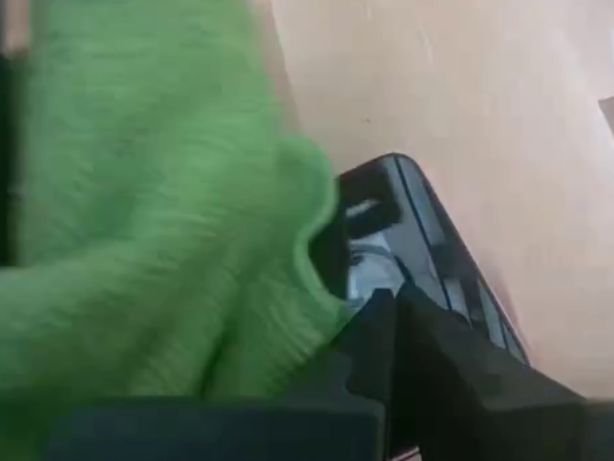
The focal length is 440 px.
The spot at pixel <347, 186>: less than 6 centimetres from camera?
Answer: no
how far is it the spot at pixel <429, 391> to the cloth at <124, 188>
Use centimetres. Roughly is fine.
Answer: 8
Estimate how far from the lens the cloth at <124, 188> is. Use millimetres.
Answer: 107
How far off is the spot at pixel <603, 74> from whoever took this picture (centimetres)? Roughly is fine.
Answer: 10
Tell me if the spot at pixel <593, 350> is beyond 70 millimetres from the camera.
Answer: yes
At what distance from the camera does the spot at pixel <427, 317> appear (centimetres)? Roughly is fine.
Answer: 8
